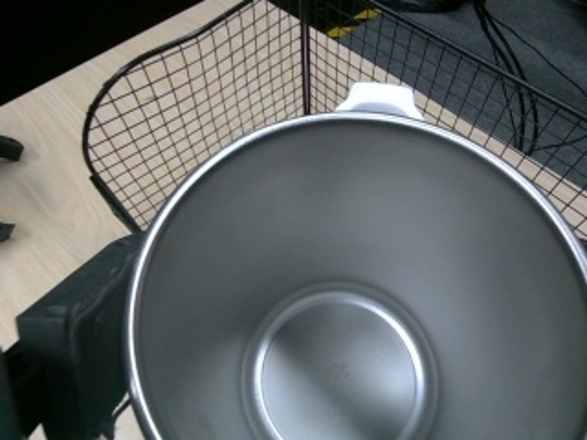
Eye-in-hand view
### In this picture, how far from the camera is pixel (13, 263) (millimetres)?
354 millimetres

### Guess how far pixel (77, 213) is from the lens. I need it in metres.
0.378 metres

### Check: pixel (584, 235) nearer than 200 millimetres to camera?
no

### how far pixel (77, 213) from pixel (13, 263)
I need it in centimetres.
6.5 centimetres

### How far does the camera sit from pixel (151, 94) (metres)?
0.455 metres

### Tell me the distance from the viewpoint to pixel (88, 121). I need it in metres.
0.244 metres

